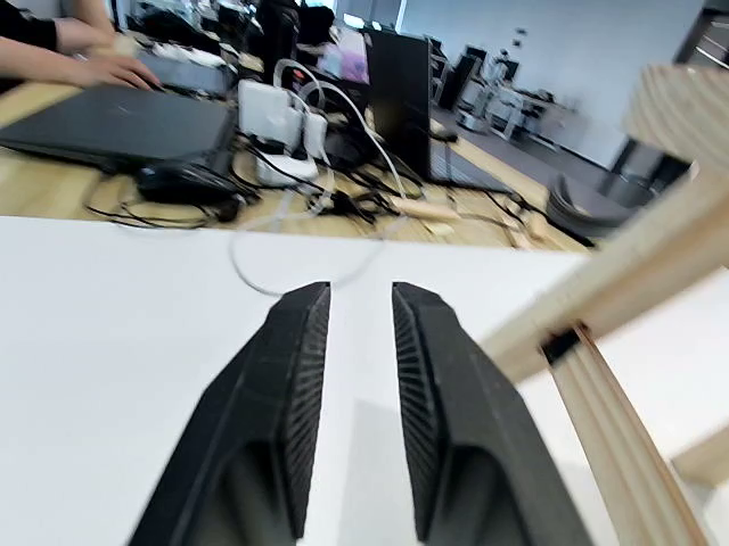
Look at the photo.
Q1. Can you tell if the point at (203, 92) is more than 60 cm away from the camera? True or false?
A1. True.

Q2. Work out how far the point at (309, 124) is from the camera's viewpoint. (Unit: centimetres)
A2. 57.9 cm.

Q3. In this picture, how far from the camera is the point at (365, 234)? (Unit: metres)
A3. 0.480 m.

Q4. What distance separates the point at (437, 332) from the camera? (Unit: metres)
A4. 0.070 m.

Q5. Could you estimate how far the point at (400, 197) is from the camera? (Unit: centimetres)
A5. 62.1 cm.

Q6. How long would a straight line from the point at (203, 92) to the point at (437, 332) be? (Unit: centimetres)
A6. 98.7 cm.

